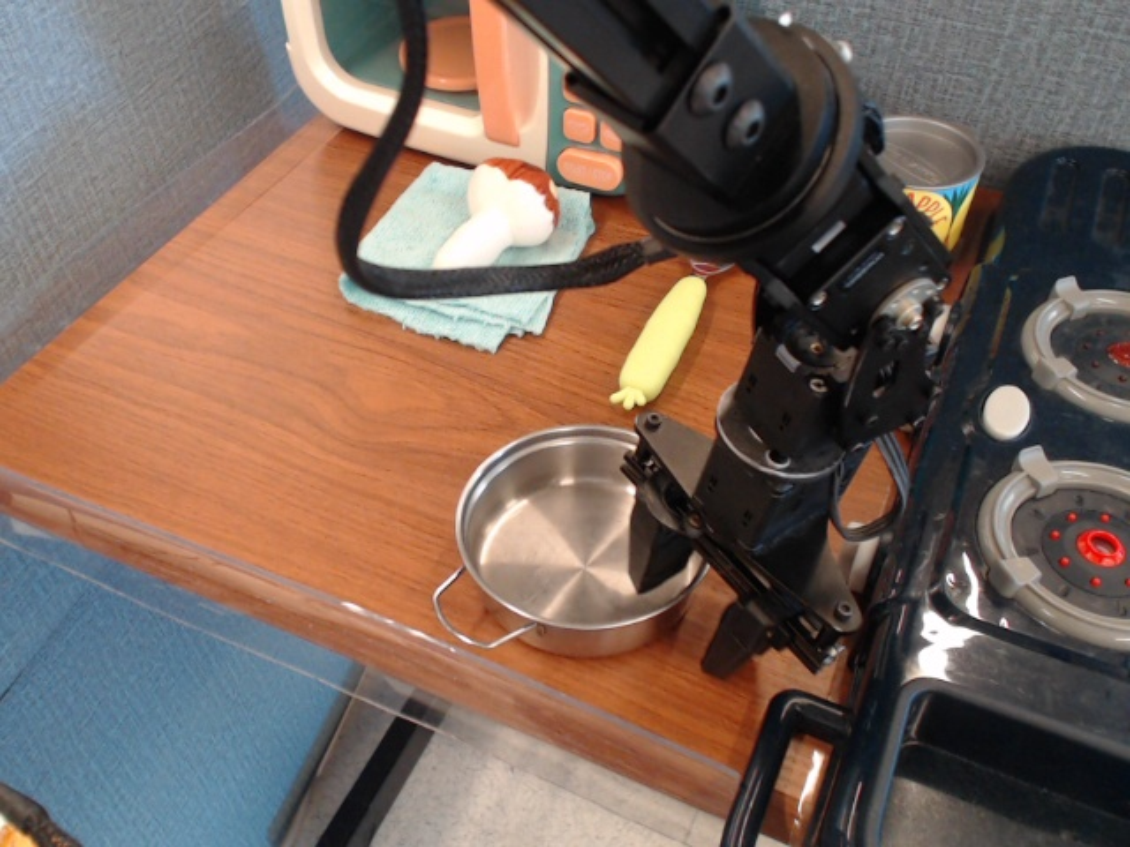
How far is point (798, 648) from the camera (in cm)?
35.0
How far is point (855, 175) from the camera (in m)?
0.200
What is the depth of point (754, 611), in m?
0.348
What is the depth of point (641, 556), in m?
0.390
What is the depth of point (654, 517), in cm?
37.2
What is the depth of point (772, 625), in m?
0.345
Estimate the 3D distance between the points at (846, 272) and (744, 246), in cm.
4.5
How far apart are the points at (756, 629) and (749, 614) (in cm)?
0.5
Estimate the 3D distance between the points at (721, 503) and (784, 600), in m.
0.039
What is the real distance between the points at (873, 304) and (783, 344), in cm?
4.4
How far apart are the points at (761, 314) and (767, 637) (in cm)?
10.9
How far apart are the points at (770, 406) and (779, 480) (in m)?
0.022
